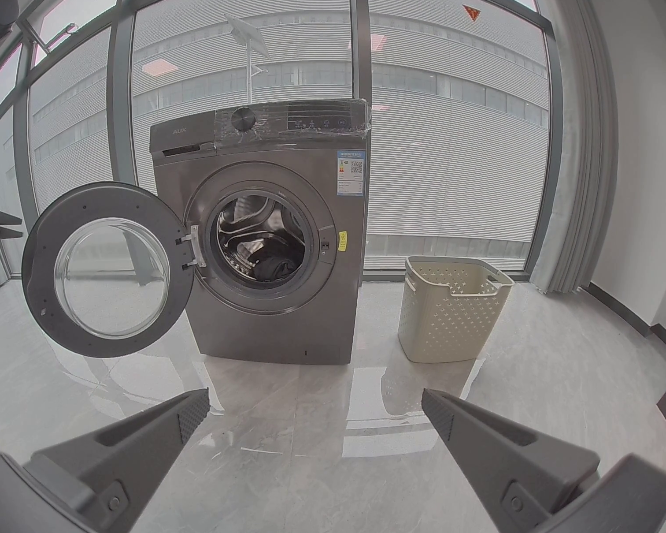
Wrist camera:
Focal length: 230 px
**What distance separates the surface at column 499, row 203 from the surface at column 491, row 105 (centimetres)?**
roughly 62.7 cm

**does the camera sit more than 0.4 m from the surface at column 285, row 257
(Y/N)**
Y

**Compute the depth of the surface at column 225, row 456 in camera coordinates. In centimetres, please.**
It's roughly 45.0 cm from the lens.

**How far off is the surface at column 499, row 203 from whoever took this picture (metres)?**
1.343 m or so.

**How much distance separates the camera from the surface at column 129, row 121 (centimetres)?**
The depth is 96.4 cm.

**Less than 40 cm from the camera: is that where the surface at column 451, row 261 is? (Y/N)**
N

